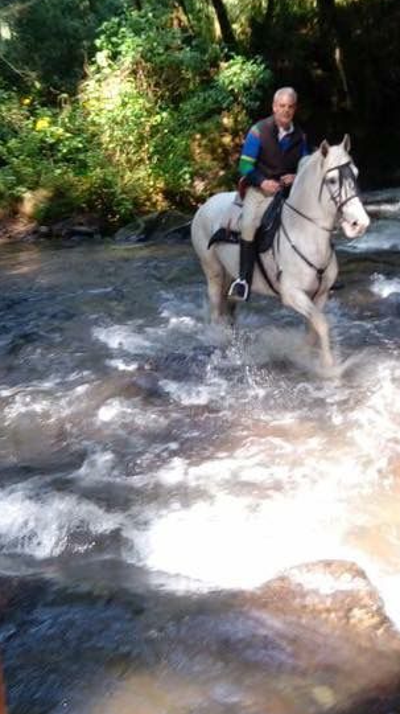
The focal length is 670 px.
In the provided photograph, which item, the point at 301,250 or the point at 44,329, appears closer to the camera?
the point at 301,250

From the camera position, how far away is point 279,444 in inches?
201

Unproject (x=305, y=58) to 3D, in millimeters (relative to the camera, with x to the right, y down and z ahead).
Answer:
(2561, -7259, 15320)

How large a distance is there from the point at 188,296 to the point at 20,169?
7572 millimetres

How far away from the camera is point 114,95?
1455 cm

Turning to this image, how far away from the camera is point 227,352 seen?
7.20 m

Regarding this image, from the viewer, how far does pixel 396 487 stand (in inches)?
170

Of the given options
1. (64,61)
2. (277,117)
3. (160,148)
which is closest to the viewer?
(277,117)

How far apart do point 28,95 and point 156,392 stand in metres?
14.2

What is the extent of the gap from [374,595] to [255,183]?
4066 mm

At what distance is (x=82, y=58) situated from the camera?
61.4ft

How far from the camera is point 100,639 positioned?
3.41 meters

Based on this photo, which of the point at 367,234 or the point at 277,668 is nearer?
the point at 277,668

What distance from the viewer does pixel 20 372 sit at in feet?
23.6

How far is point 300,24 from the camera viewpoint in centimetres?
1548

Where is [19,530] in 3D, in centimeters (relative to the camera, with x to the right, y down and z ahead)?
(-110, 104, 442)

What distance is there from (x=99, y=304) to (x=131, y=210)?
17.1 feet

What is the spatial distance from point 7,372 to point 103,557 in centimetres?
359

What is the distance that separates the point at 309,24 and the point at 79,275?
31.0 ft

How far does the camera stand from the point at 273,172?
6214mm

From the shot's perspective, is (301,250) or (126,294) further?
(126,294)

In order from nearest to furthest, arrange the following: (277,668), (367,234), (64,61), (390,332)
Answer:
(277,668) < (390,332) < (367,234) < (64,61)

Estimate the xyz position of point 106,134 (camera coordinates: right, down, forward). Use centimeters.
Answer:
(-209, -495, 1444)
